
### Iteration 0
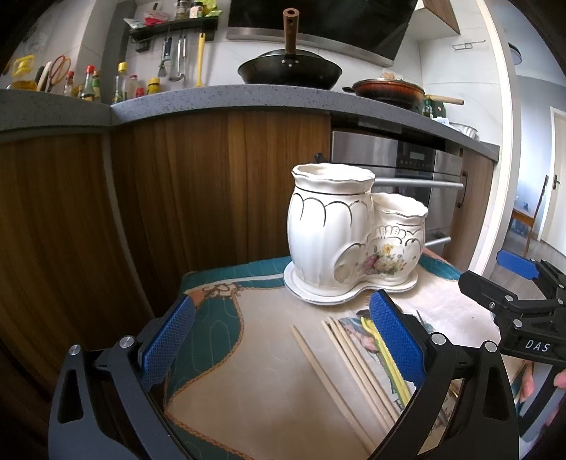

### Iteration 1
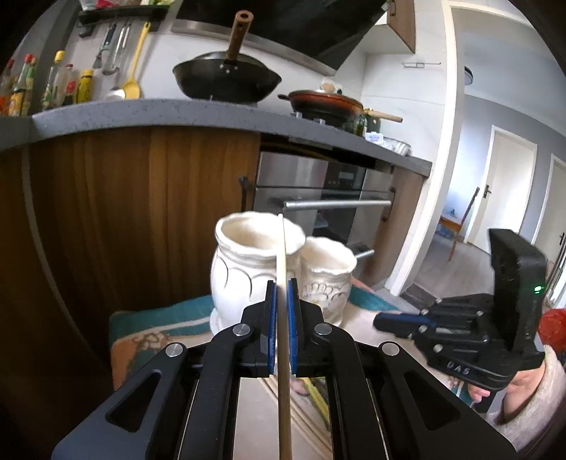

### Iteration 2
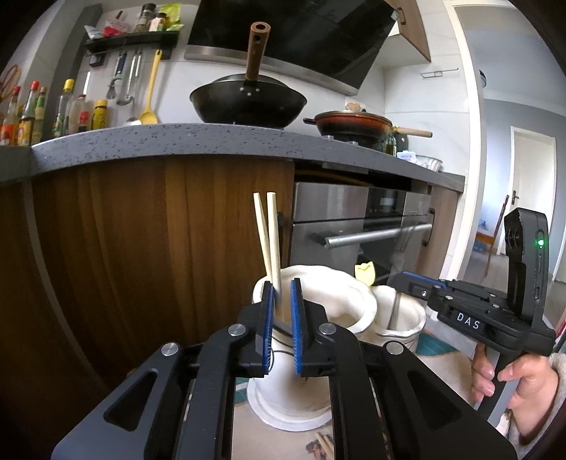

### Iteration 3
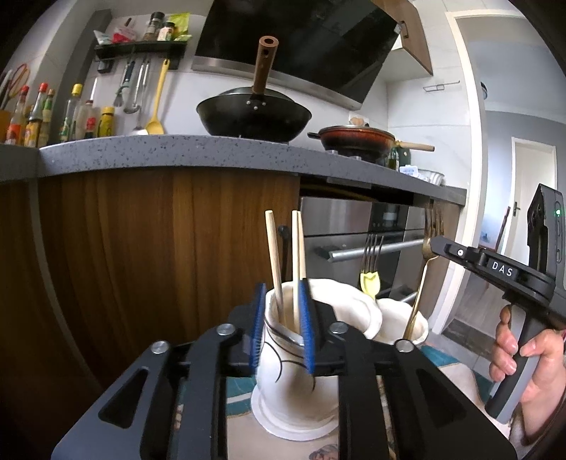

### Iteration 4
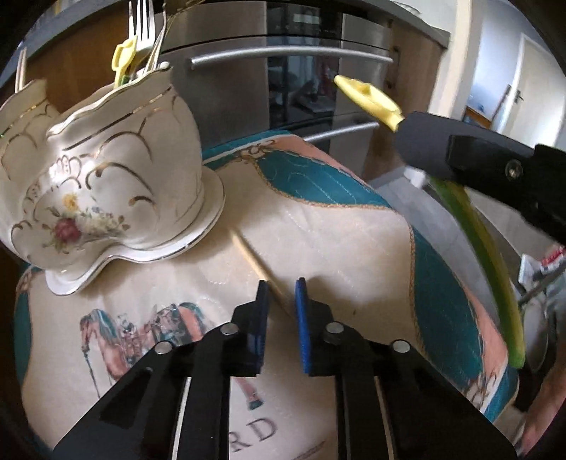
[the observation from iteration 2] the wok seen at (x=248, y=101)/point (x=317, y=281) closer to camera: Point (x=317, y=281).
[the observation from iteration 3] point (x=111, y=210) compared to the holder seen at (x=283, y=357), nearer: The holder seen at (x=283, y=357).
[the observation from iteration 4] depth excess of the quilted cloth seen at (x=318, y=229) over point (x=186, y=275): 0.023 metres.
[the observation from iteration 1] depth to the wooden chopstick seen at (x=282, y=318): 0.115 metres.
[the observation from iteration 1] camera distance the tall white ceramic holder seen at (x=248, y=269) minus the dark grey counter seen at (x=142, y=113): -0.060 metres.
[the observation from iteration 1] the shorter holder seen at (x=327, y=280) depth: 0.229 metres.
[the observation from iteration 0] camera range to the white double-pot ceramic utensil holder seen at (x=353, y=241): 0.198 metres.
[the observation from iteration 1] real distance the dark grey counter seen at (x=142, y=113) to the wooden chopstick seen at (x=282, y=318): 0.335 metres.
